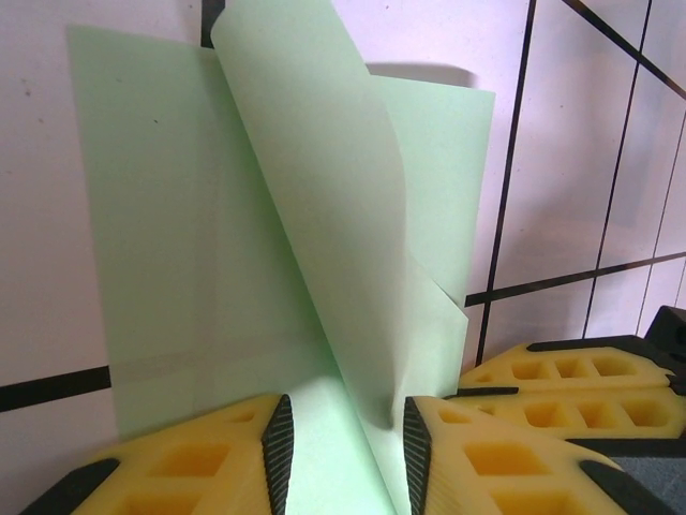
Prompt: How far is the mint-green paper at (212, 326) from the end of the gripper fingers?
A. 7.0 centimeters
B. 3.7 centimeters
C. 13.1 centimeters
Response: B

